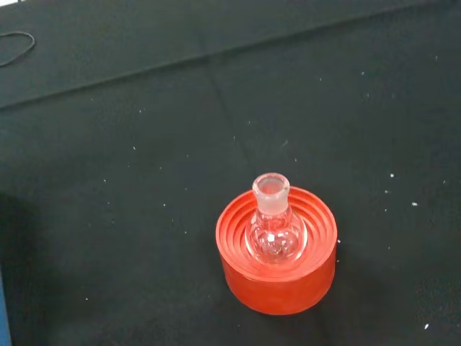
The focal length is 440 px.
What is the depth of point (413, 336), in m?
0.32
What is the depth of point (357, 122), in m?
0.48
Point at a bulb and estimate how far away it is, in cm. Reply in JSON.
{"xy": [276, 232], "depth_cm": 33.0}
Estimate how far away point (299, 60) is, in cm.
57.8
